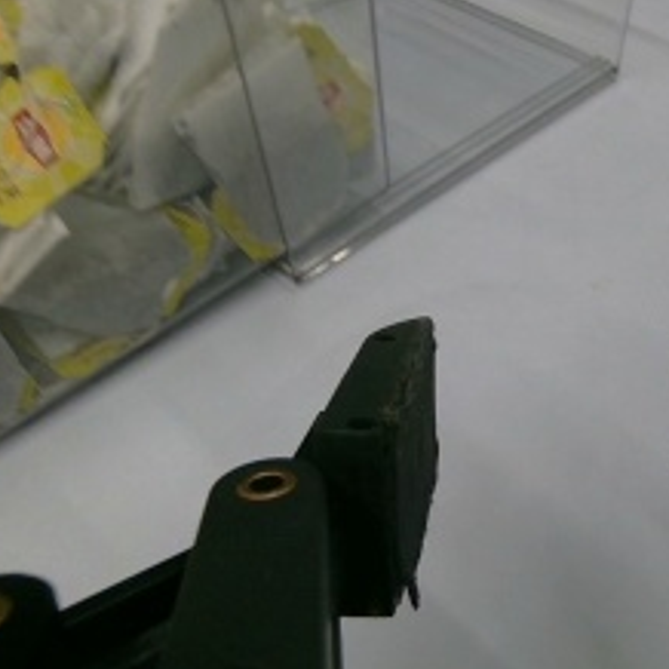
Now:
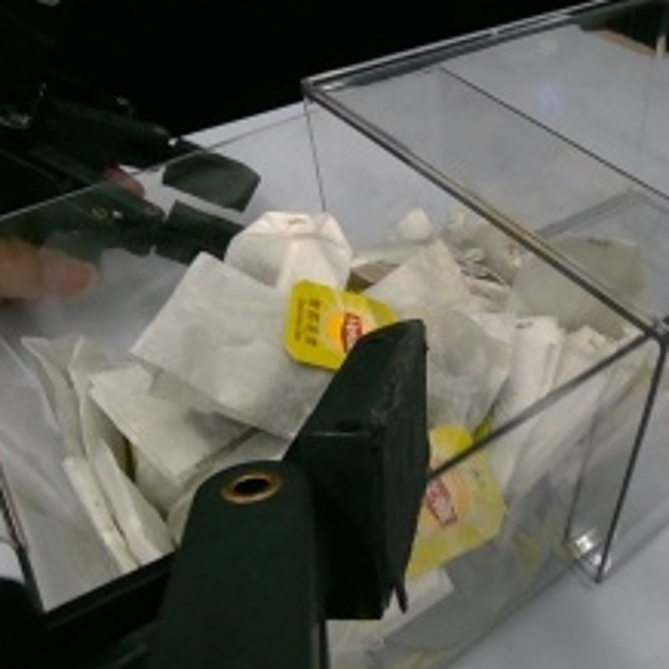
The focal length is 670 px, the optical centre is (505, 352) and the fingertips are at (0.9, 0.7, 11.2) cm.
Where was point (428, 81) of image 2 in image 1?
out of view
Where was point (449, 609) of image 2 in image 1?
[99, 282]
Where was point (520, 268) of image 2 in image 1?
out of view
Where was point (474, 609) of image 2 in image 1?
[135, 288]
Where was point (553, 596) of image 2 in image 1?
[248, 298]
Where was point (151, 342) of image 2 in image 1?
out of view
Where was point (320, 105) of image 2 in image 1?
out of view
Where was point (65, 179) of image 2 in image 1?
out of view
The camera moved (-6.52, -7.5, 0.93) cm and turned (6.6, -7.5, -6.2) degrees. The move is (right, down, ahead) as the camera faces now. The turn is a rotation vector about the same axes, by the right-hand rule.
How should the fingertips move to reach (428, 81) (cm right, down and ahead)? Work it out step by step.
In image 1: out of view, so can't triangulate
Depth ≈ 23.8 cm
Right of the camera = (x - centre x) · depth / focal length = (428 - 505) · 23.8 / 670 = -2.7 cm
Down from the camera = (y - centre y) · depth / focal length = (81 - 352) · 23.8 / 670 = -9.6 cm
Offset = (right, down, depth) - fingertips = (-2.7, -9.6, 23.8) - (0.9, 0.7, 11.2) = (-3.6, -10.3, 12.6) cm
Between the fingers? no
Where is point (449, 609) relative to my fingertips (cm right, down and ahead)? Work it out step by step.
In image 1: (99, 282)
Lens distortion: small
With the camera's turn undone = (99, 282) rotated by (-6.6, 7.5, 6.2) degrees = (218, 326)
Shift in y = 326 - 609 = -283 px
Pixels from centre = 326 - 352 = -26 px
Depth = (focal length · move down - pixels from centre · move ahead) / shift = (670 · (-7.5) - (-26) · 0.93) / (-283) = (-5025 - (-24.18)) / (-283) = -5000.82 / (-283) = 17.7 cm
Right of the camera = (x - centre x) · depth / focal length = (449 - 505) · 17.7 / 670 = -1.5 cm
Down from the camera = (y - centre y) · depth / focal length = (609 - 352) · 17.7 / 670 = 6.8 cm
Offset = (right, down, depth) - fingertips = (-1.5, 6.8, 17.7) - (0.9, 0.7, 11.2) = (-2.4, 6.1, 6.5) cm
Between the fingers? no
